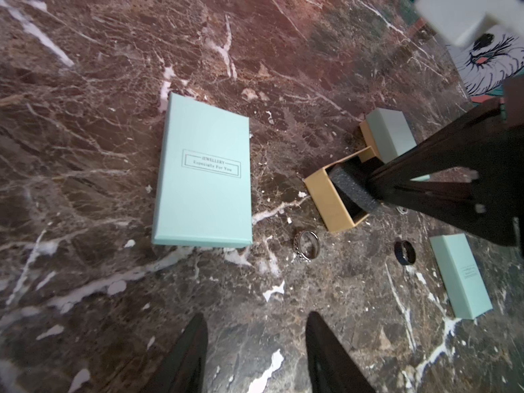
Q1. In a left-right mirrored copy of this photo, which side shows the mint-green box seen at column 467, row 293, left or right?
A1. left

Q2. The mint-green box seen at column 467, row 293 lands on which side, right or left, if the image is flipped side-to-side?
A2. left

